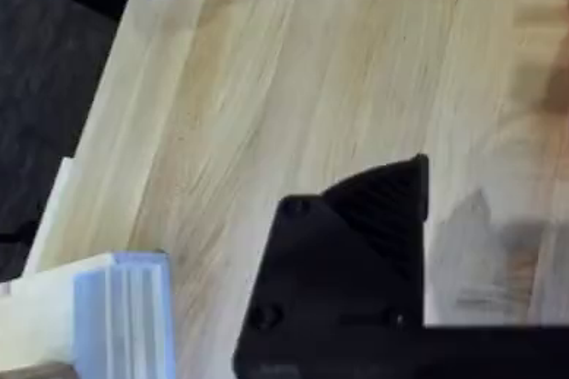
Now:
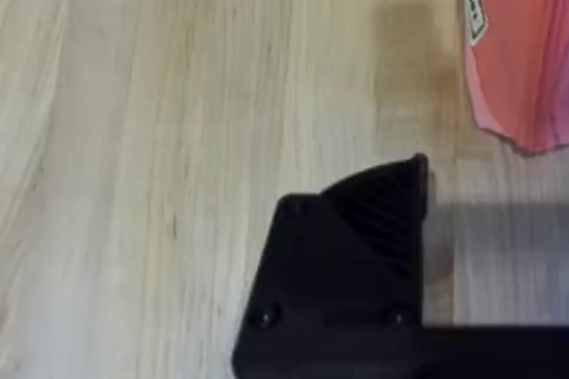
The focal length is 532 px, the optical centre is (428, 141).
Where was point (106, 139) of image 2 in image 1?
[302, 119]
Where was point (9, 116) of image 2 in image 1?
[241, 91]
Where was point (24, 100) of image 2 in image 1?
[252, 81]
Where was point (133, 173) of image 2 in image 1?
[317, 146]
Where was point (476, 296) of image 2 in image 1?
[550, 286]
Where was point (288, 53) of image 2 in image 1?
[439, 76]
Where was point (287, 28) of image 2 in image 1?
[441, 56]
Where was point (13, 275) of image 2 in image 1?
[230, 202]
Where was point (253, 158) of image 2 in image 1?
[401, 151]
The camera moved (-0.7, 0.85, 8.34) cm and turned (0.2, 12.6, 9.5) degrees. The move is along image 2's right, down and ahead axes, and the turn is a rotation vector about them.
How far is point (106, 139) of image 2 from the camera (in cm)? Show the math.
Match in image 1: (302, 119)
Lens distortion: small
Corrected for the turn = (302, 119) rotated by (-0.2, -12.6, -9.5) degrees = (168, 152)
Shift in x = 168 - 106 = 62 px
Pixels from centre = 168 - 428 = -260 px
Depth = (focal length * move right - pixels from centre * move ahead) / shift = (532 * (-0.7) - (-260) * 8.34) / 62 = (-372.4 - (-2168.4)) / 62 = 1796 / 62 = 29.0 cm
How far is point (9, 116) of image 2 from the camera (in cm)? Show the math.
Match in image 1: (241, 91)
Lens distortion: small
Corrected for the turn = (241, 91) rotated by (-0.2, -12.6, -9.5) degrees = (90, 133)
Shift in x = 90 - 9 = 81 px
Pixels from centre = 90 - 428 = -338 px
Depth = (focal length * move right - pixels from centre * move ahead) / shift = (532 * (-0.7) - (-338) * 8.34) / 81 = (-372.4 - (-2818.92)) / 81 = 2446.52 / 81 = 30.2 cm
